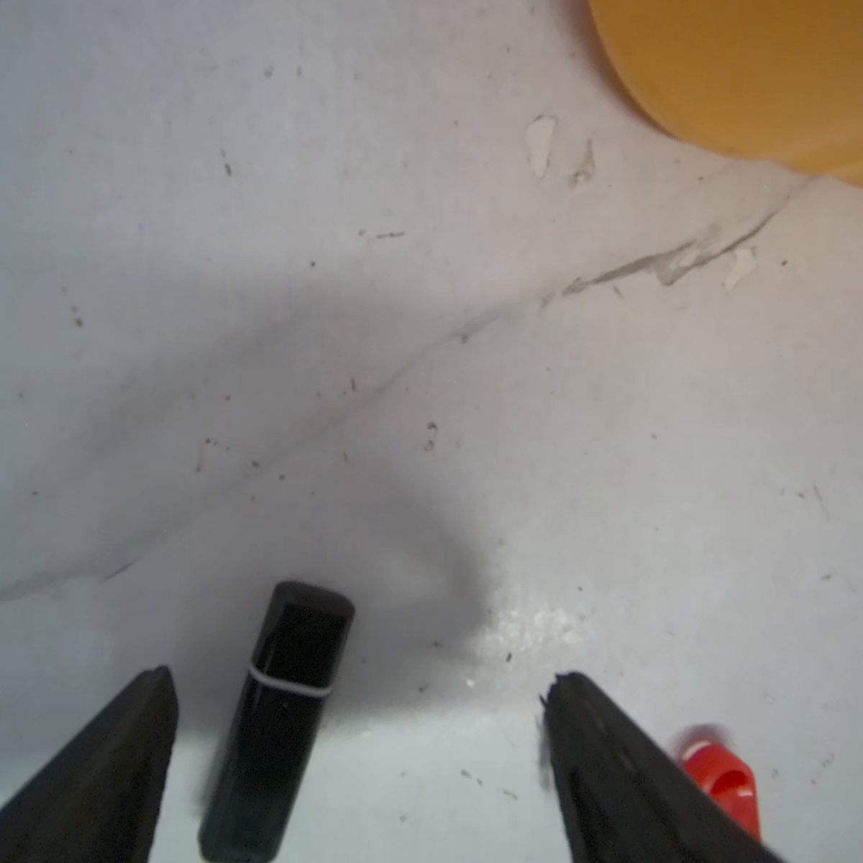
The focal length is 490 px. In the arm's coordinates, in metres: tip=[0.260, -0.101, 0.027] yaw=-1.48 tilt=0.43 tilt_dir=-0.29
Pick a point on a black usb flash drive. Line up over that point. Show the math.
Black usb flash drive: pixel (279, 718)
Going straight down, the gripper lands at: (361, 662)
Error right in the image ≈ -0.018 m
Error up in the image ≈ -0.005 m
Image right, in the arm's axes = (cos(yaw), sin(yaw)) = (cos(-1.48), sin(-1.48)) = (0.091, -0.996)
Image up, in the arm's axes = (-sin(yaw), cos(yaw)) = (0.996, 0.091)
Move = error right × image right + error up × image up = -0.018 × (0.091, -0.996) + (-0.005) × (0.996, 0.091) = (-0.007, 0.017) m
Goal = tip + move = (0.260, -0.101) + (-0.007, 0.017) = (0.253, -0.084) m
Distance to move = √((-0.007)² + 0.017²) = 0.018 m
Lined up already (within 0.02 m)? 0.018 < 0.02, so yes
